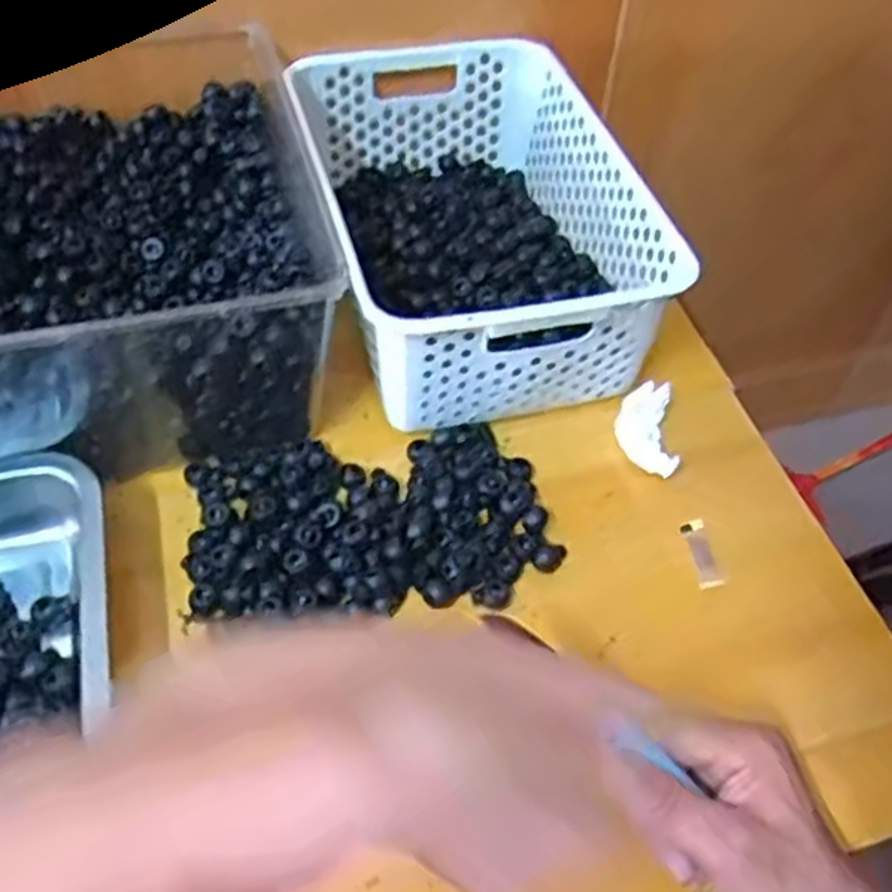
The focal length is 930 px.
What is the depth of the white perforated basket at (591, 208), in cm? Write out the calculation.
Edges: (453, 41), (563, 406)
Physical span ≈ 26.8 cm
Span in the image = √((563 − 453)² + (406 − 41)²) = 381 px
Distance from the camera = focal length × physical span ÷ span in the image = 930 × 26.8 ÷ 381 = 65.4 cm
